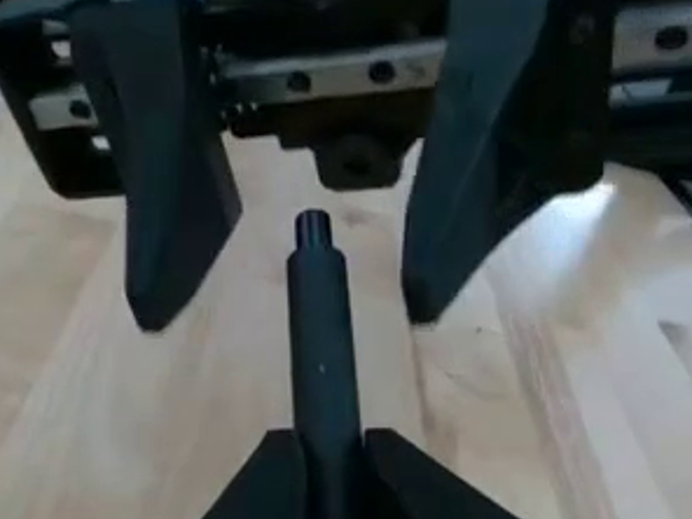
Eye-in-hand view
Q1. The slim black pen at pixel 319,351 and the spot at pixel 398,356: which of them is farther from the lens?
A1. The spot at pixel 398,356.

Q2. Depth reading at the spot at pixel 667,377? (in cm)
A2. Approximately 36.8 centimetres.

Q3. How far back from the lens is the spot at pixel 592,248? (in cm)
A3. Approximately 47.3 centimetres.

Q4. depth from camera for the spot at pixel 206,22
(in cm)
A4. Approximately 18.9 centimetres.

